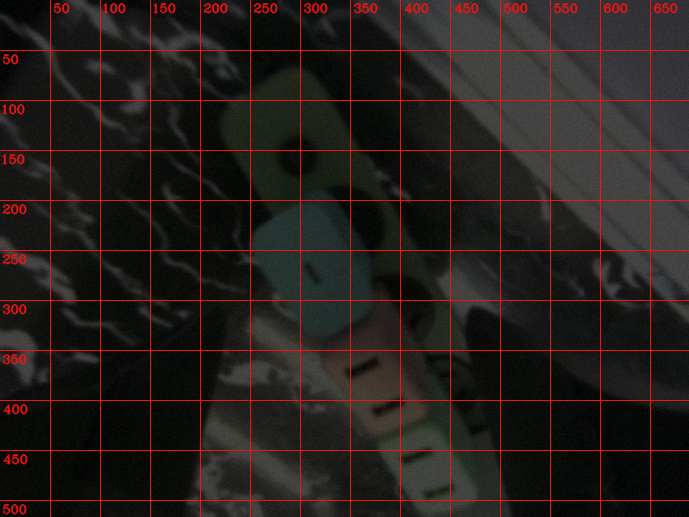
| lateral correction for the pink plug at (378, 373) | Right. |
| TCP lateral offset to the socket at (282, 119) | Left 1 in. |
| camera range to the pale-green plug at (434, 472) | 6 in. |
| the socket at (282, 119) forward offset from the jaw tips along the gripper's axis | 3 in. |
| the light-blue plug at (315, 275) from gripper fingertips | 1 in. |
